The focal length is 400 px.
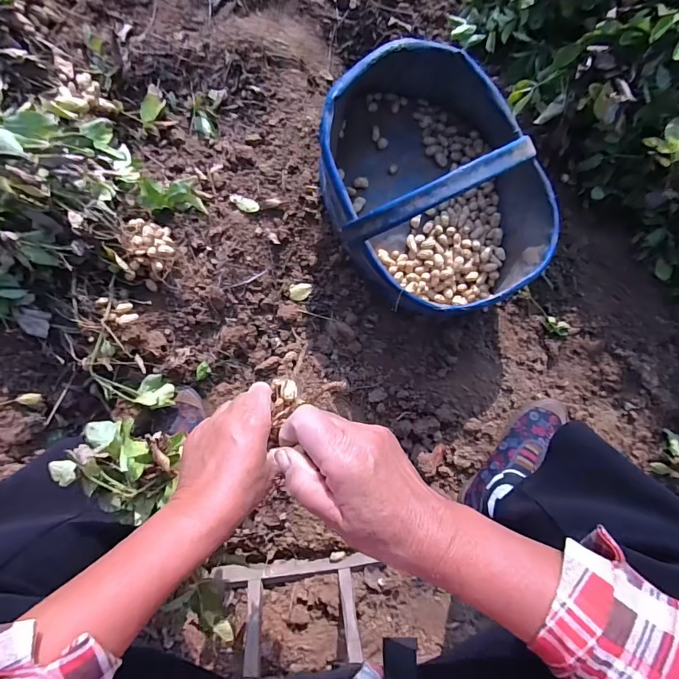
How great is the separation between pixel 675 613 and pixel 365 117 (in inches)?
26.21

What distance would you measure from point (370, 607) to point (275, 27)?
1.018m

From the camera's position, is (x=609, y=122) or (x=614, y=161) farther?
(x=614, y=161)

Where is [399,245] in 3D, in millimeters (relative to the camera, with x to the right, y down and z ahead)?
(97, -154, 660)

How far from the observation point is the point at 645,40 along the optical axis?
0.548 m

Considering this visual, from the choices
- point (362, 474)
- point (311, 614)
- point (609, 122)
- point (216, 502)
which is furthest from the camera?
point (311, 614)

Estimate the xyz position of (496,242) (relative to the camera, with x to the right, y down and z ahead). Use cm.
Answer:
(24.8, -15.3, 64.0)

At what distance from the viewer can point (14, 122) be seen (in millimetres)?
460

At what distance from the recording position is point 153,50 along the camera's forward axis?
2.177 ft

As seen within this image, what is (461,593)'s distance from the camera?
0.796ft

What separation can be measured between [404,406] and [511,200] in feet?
1.222

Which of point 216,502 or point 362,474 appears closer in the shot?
point 362,474

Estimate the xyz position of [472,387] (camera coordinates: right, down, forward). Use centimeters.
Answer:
(22.6, 8.2, 68.9)

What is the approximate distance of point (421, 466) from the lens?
67.9 cm

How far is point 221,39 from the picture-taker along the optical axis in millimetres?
692

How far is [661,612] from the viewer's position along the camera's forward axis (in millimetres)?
228

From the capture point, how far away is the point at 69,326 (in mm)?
560

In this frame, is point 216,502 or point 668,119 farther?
point 668,119

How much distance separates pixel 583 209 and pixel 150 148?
74.9 cm

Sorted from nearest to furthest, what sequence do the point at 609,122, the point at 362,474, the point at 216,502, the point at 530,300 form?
the point at 362,474 < the point at 216,502 < the point at 609,122 < the point at 530,300

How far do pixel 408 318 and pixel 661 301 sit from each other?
48.8 centimetres

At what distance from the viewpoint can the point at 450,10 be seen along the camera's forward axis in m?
0.732

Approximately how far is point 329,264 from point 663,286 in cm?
61.5
